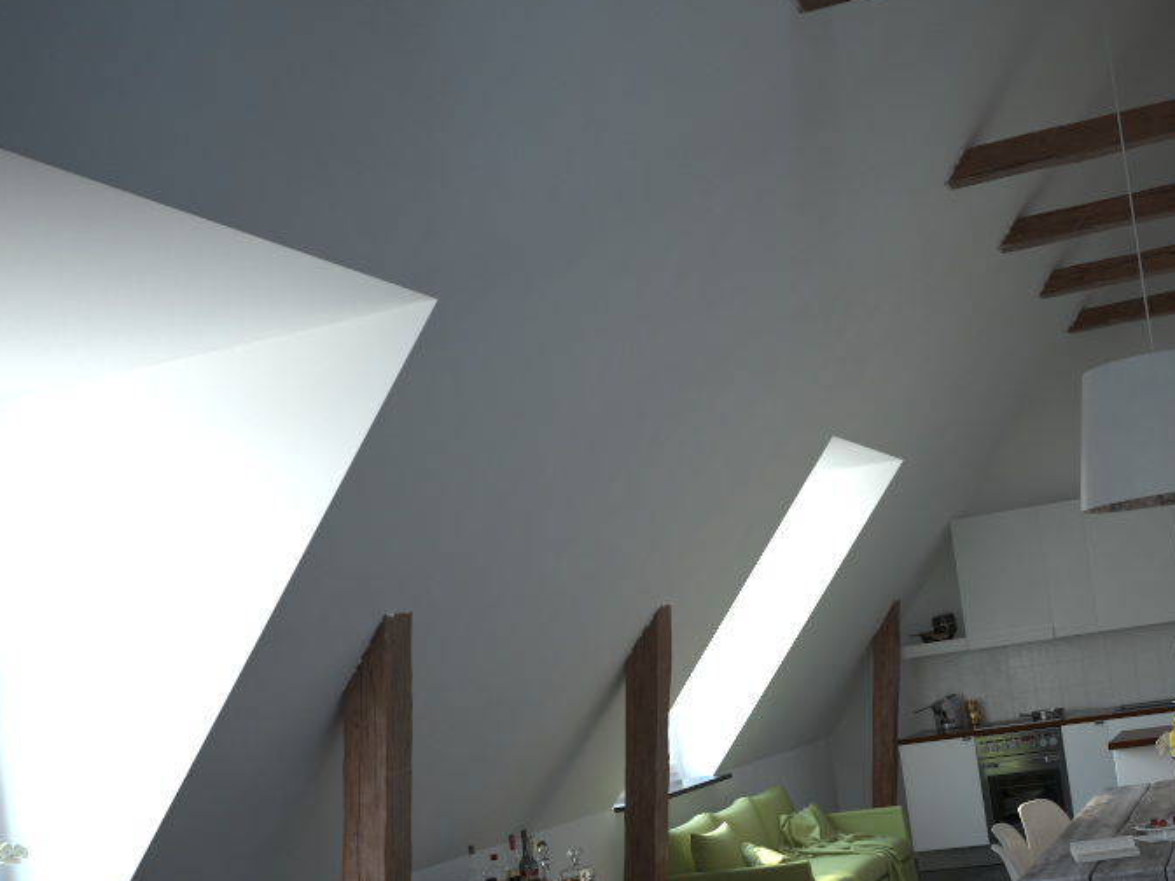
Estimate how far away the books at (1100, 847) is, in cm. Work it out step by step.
Endpoints: (1070, 853), (1137, 845)
Real size ≈ 22.2 cm
Size in the image = √((1137 - 1070)² + (853 - 845)²) = 67 px
Focal length ≈ 1550 px
Distance = focal length · real size / size in the image = 1550 · 22.2 / 67 = 513.6 cm
